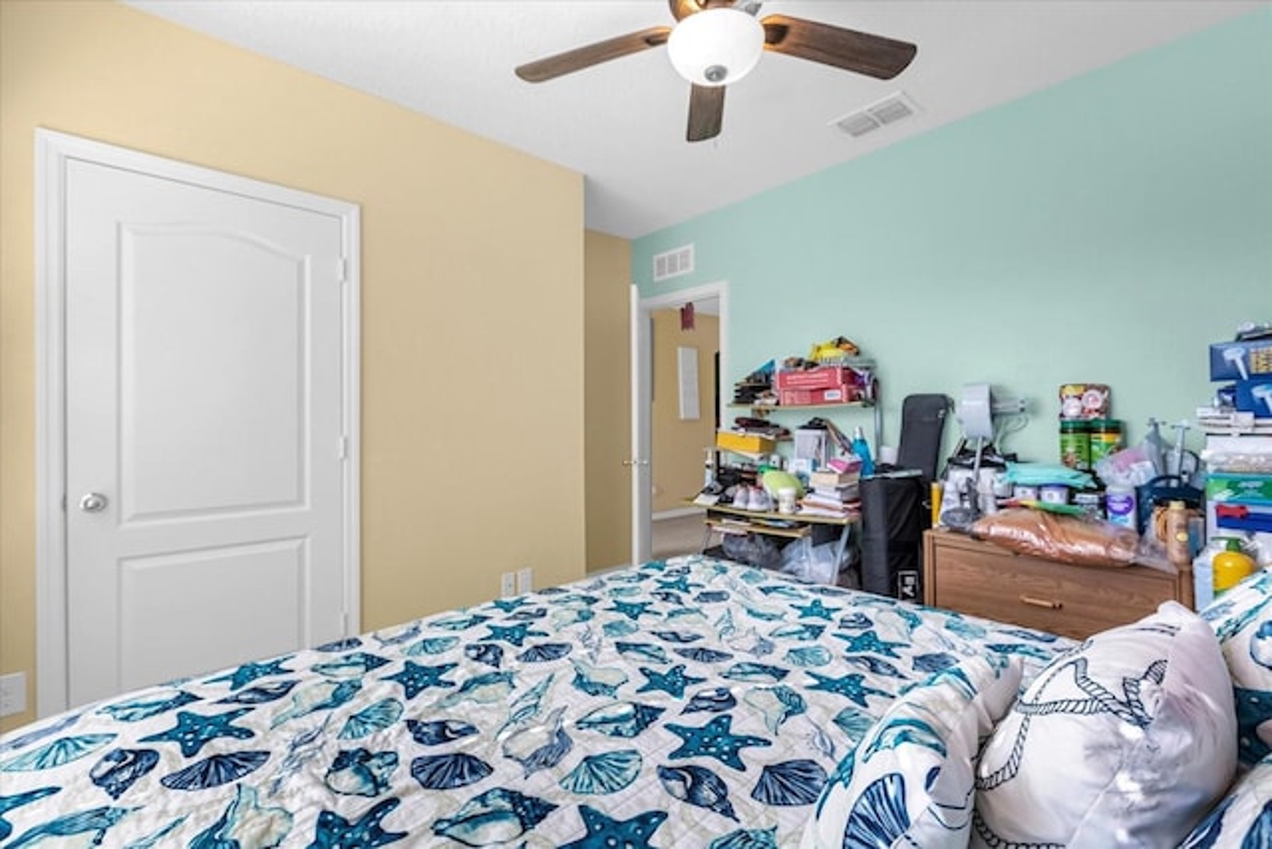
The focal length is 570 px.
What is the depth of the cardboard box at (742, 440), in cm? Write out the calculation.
Endpoints: (715, 439), (775, 446)
Real span ~ 36.8 cm
Apparent span = sqrt((775 - 715)**2 + (446 - 439)**2) = 60 px
Distance = focal length * real span / apparent span = 570 * 36.8 / 60 = 349.6 cm
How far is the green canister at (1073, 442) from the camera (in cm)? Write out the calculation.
Endpoints: (1074, 420), (1075, 469)
Real span ~ 20.5 cm
Apparent span = sqrt((1075 - 1074)**2 + (469 - 420)**2) = 49 px
Distance = focal length * real span / apparent span = 570 * 20.5 / 49 = 238.5 cm
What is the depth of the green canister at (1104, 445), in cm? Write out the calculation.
Endpoints: (1095, 419), (1095, 465)
Real span ~ 18.5 cm
Apparent span = 465 - 419 = 46 px
Distance = focal length * real span / apparent span = 570 * 18.5 / 46 = 229.2 cm
